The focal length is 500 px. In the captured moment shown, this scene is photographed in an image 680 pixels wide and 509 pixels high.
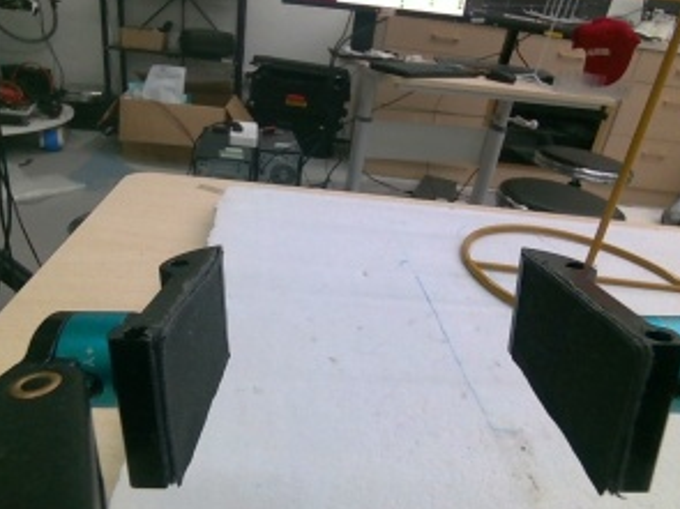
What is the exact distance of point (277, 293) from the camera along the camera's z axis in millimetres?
279

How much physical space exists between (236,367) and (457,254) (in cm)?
19.6

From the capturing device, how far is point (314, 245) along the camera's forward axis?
339 mm

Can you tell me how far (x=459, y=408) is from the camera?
0.214 m

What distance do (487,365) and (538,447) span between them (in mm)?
51

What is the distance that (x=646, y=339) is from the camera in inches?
2.79

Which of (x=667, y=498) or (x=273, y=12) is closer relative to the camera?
(x=667, y=498)

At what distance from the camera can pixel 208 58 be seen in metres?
2.766

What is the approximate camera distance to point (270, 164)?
169.0cm

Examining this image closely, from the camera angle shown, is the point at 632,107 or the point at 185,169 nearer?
the point at 185,169

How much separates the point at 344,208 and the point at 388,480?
0.262 metres

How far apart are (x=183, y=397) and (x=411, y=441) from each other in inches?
5.34

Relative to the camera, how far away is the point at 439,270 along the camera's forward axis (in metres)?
0.331

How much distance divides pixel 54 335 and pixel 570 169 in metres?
1.836

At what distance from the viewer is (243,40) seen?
2.893m

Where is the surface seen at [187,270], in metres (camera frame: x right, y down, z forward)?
(-0.028, 0.003, 0.092)

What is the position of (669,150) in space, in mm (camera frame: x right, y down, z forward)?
(1844, -580, 2853)

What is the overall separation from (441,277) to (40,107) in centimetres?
275.4

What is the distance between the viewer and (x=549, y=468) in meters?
0.190

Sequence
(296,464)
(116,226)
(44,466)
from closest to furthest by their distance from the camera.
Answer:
1. (44,466)
2. (296,464)
3. (116,226)

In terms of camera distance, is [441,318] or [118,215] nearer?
[441,318]

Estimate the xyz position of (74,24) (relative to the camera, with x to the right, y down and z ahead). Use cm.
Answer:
(-148.9, -129.4, 275.7)

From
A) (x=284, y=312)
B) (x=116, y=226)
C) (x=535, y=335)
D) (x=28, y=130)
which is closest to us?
(x=535, y=335)
